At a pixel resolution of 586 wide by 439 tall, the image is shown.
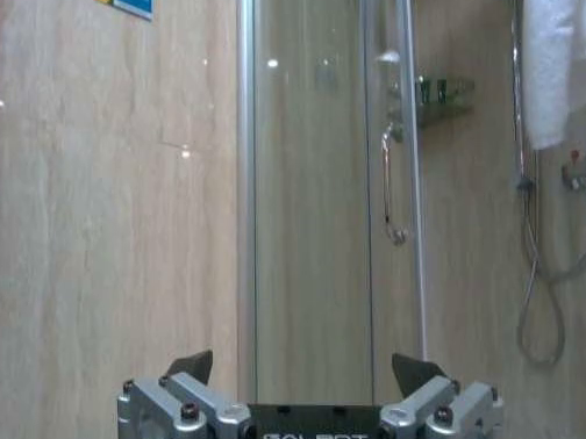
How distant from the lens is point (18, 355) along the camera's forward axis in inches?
25.73

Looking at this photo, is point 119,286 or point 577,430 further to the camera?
point 577,430

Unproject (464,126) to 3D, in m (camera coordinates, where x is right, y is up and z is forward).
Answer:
(0.627, 0.257, 1.404)

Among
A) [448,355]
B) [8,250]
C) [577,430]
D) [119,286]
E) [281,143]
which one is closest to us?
[8,250]

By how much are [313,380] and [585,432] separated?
870 millimetres

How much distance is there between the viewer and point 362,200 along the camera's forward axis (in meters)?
0.708

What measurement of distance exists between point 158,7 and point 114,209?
1.220 feet

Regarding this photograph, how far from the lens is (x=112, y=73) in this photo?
0.798 meters

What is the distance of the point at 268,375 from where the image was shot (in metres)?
0.898

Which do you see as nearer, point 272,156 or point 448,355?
point 272,156

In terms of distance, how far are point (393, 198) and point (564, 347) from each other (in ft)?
2.782

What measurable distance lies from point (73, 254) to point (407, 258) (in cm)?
63.1

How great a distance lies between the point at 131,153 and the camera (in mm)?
810

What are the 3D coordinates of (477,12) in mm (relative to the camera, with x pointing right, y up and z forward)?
(664, 561, 1391)

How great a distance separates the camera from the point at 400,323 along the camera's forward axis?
655 millimetres

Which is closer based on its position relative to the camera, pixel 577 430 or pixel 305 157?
pixel 305 157

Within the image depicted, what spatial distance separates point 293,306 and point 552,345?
2.824 feet

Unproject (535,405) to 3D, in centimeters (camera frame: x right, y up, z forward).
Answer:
(74.9, -43.4, 116.4)

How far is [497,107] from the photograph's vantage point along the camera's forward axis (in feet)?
4.325

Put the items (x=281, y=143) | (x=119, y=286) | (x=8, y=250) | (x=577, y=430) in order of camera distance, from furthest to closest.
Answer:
(x=577, y=430)
(x=281, y=143)
(x=119, y=286)
(x=8, y=250)

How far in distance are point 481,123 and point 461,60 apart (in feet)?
0.671

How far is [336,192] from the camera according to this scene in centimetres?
76.2

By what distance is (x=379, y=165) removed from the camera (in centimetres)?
67.8
